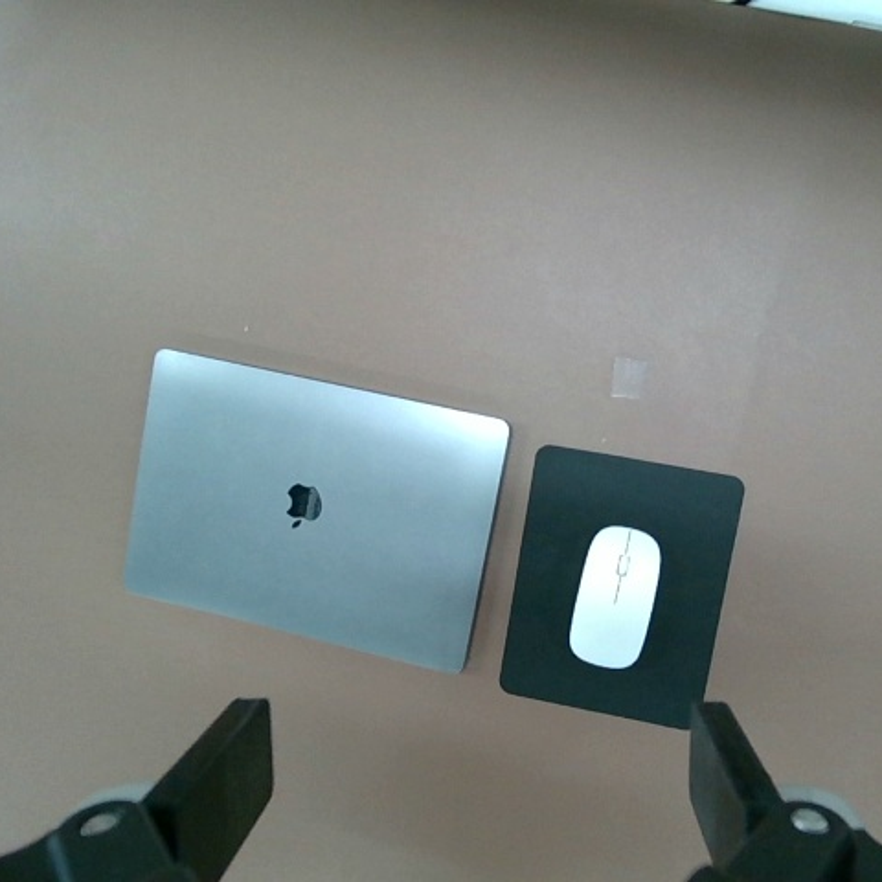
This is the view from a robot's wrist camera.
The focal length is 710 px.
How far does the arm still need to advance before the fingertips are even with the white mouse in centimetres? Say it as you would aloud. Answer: thirty-nine centimetres
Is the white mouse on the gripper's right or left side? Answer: right
